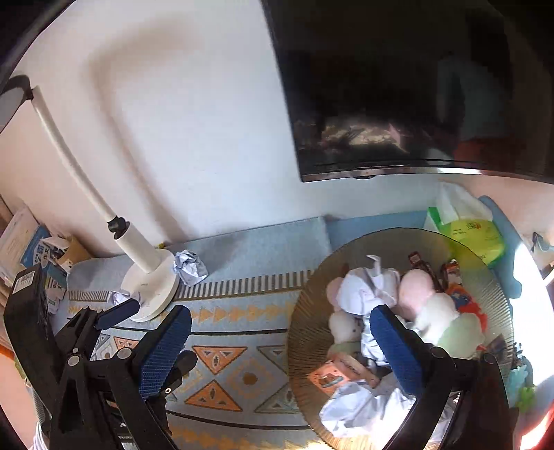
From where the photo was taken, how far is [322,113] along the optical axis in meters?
0.18

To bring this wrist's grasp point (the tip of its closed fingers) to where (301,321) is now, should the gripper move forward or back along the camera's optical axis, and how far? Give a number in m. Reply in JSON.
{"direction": "forward", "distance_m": 0.101}

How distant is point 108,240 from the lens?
0.44 metres

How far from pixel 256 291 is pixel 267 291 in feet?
0.06

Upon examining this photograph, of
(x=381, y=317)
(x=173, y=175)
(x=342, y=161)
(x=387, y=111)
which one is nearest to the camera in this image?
(x=381, y=317)

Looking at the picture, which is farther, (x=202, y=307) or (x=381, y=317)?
(x=202, y=307)

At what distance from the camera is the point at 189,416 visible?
0.672 feet

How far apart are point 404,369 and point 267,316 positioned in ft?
0.81

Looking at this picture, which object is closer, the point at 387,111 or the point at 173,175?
the point at 387,111

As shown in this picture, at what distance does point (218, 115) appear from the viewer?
0.25 m

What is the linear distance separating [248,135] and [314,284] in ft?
0.73

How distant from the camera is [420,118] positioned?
0.17 meters

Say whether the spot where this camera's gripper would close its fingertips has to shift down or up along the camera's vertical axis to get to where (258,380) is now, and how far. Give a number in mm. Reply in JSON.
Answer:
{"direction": "down", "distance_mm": 140}

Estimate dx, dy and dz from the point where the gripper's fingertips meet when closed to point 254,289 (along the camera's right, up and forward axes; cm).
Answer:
(-3.8, -3.7, 20.1)

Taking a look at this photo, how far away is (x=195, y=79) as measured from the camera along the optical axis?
20.5cm

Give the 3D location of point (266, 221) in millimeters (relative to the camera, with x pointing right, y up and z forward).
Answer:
(-23, 41, 400)

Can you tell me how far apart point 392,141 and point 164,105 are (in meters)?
0.30

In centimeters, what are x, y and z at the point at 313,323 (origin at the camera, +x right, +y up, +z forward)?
(4.1, -9.3, 23.3)

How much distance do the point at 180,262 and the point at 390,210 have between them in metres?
0.40

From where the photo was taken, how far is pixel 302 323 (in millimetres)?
230

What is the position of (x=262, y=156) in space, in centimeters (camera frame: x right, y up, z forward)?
(-2.4, 12.8, 30.0)

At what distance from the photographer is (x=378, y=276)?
187 millimetres

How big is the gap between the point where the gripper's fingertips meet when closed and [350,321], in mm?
115

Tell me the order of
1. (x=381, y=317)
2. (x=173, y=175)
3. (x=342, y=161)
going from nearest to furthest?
(x=381, y=317) → (x=342, y=161) → (x=173, y=175)

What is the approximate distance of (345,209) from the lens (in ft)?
1.23

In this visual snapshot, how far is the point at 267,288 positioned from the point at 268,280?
0.048 feet
